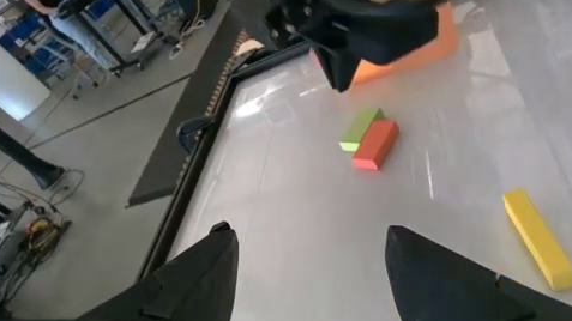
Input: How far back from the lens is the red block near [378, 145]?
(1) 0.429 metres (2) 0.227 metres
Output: (1)
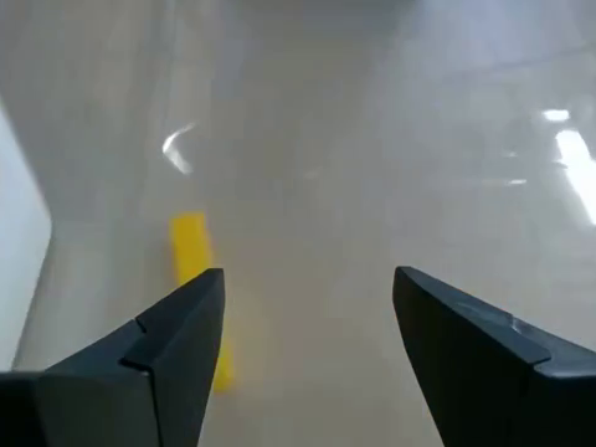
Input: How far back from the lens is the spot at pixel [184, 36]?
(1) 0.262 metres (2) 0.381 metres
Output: (1)
